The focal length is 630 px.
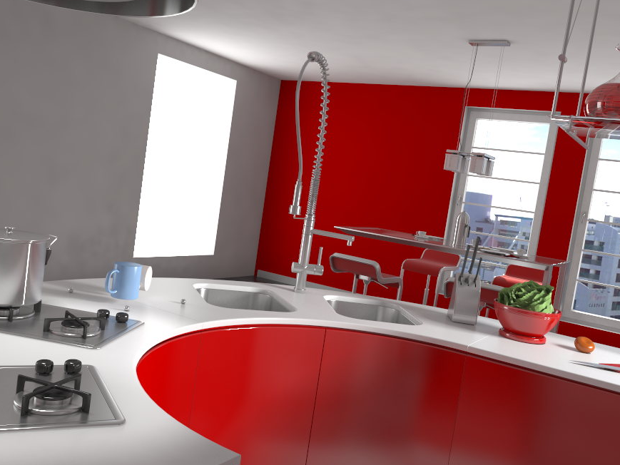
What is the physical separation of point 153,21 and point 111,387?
17.4 ft

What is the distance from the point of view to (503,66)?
18.8 ft

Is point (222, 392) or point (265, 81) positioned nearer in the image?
point (222, 392)

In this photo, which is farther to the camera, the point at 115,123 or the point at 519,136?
the point at 519,136

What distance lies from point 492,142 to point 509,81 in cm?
82

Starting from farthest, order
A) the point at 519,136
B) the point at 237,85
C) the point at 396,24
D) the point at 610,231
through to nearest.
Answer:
the point at 237,85 > the point at 519,136 > the point at 610,231 > the point at 396,24

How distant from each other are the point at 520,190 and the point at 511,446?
17.3 feet

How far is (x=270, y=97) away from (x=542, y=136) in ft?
11.0

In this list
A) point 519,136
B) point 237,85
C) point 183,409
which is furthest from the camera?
point 237,85

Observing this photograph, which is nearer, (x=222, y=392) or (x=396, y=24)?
(x=222, y=392)

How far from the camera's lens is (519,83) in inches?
250

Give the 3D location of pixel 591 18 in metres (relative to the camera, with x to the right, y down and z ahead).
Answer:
(1.78, -1.36, 4.04)

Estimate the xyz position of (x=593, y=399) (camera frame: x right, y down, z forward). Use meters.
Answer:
(0.81, 0.48, 1.81)

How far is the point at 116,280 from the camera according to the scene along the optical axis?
1845 mm

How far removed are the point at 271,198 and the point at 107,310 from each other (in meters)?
6.70

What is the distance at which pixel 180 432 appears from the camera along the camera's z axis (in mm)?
1032

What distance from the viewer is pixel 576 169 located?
6415mm

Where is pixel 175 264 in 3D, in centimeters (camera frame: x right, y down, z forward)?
(-151, 37, 710)

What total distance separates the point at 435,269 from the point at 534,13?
2443mm

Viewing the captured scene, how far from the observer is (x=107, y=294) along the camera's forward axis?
1.97 meters

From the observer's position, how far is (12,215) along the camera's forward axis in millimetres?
5287

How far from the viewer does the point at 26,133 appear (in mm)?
5278

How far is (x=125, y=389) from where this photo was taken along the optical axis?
118 cm
